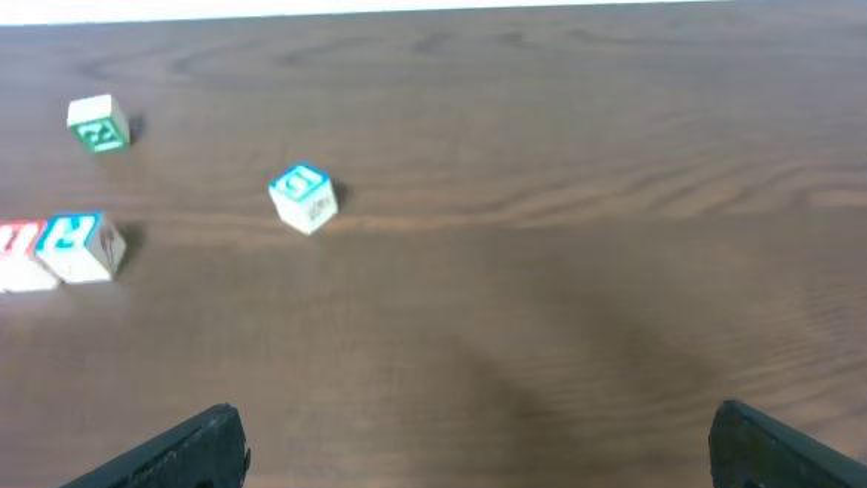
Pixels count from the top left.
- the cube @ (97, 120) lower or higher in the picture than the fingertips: Higher
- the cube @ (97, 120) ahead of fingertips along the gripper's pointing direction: 301 millimetres
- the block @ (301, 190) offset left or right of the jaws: Left 111 millimetres
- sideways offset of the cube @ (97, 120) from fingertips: Left 286 millimetres
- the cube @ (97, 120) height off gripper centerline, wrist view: Up 21 millimetres
